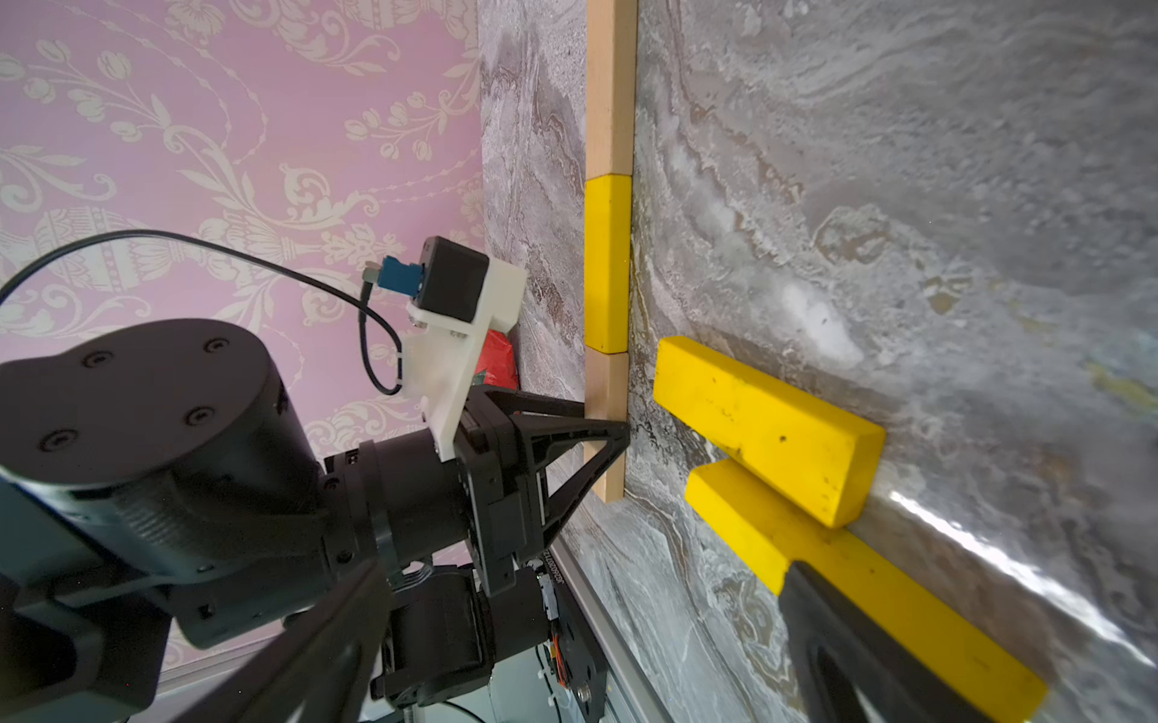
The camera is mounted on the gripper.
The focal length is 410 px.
| the yellow block at (810,447) distance from lens | 0.124 meters |
| gripper opening for the yellow block at (810,447) | 0.031 meters |
| camera range to the wooden block at (613,86) | 0.204 meters |
| the yellow block at (810,447) real-world length | 0.088 meters |
